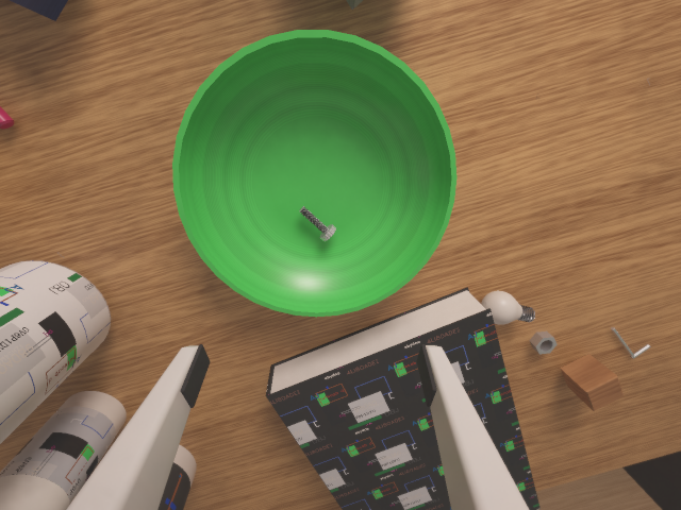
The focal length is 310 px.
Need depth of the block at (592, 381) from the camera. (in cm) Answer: 25.2cm from the camera.
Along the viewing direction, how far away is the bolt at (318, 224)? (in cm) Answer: It's about 19.5cm away.
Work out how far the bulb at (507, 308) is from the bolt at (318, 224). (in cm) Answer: ~14.5cm
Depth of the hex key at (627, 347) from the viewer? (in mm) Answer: Looks like 271mm.
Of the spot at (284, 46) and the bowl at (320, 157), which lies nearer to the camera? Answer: Closer: the spot at (284, 46)
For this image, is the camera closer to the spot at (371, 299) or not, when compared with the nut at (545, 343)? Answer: Yes.
